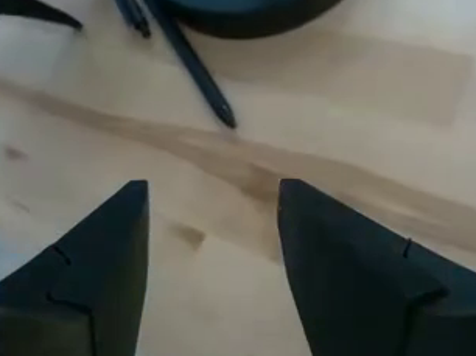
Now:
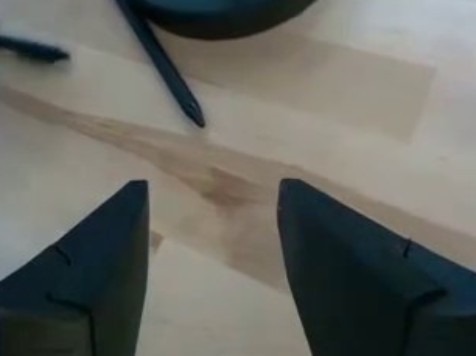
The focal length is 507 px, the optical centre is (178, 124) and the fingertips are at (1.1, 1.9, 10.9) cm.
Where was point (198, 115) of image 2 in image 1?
[227, 114]
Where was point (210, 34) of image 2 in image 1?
[241, 34]
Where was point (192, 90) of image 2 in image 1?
[221, 89]
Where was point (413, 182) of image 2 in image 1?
[454, 171]
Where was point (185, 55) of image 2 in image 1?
[216, 54]
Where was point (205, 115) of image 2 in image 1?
[235, 113]
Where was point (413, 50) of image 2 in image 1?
[448, 39]
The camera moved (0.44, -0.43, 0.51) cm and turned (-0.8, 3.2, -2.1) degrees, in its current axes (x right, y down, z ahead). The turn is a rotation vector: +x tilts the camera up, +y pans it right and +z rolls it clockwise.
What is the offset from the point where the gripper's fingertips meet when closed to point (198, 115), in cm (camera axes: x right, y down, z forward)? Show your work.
Same point in image 1: (227, 114)
Lens distortion: small
Without the rotation = (227, 114) rotated by (0.8, -3.2, 2.1) degrees = (199, 108)
Disparity in y = 108 - 115 = -7 px, too small to triangulate
Depth ≈ 28.8 cm
Right of the camera = (x - centre x) * depth / focal length = (198 - 178) * 28.8 / 507 = 1.1 cm
Down from the camera = (y - centre y) * depth / focal length = (115 - 124) * 28.8 / 507 = -0.5 cm
Offset = (right, down, depth) - fingertips = (1.1, -0.5, 28.8) - (1.1, 1.9, 10.9) = (0.0, -2.4, 17.9) cm
Between the fingers? no
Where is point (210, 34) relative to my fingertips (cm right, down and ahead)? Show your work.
Same point in image 1: (241, 34)
Lens distortion: small
Without the rotation = (241, 34) rotated by (0.8, -3.2, 2.1) degrees = (216, 29)
Disparity in x = 216 - 210 = 6 px, too small to triangulate
Depth ≈ 30.4 cm
Right of the camera = (x - centre x) * depth / focal length = (210 - 178) * 30.4 / 507 = 1.9 cm
Down from the camera = (y - centre y) * depth / focal length = (34 - 124) * 30.4 / 507 = -5.4 cm
Offset = (right, down, depth) - fingertips = (1.9, -5.4, 30.4) - (1.1, 1.9, 10.9) = (0.8, -7.3, 19.5) cm
Between the fingers? no
